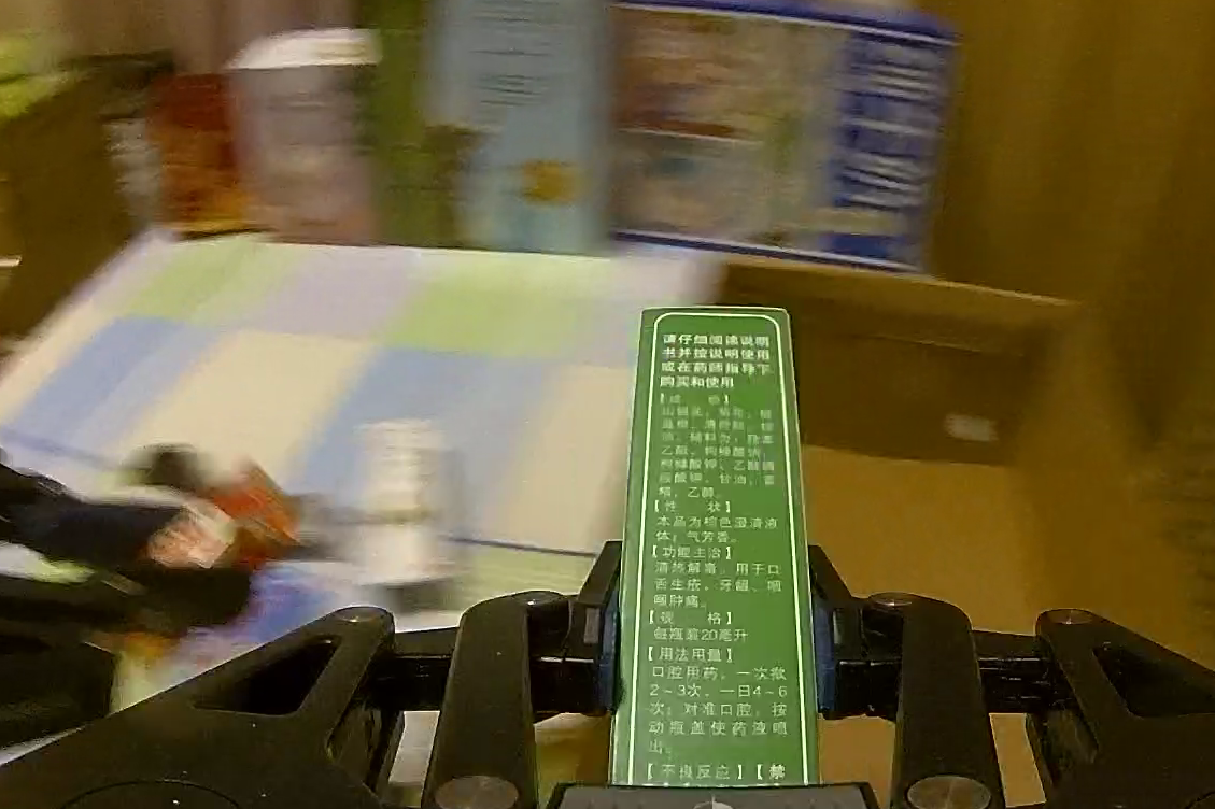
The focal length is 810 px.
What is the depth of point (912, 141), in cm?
64.2
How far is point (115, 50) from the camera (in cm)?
146.1
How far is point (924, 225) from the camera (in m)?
0.685
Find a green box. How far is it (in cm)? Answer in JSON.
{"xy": [716, 629], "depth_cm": 11.0}
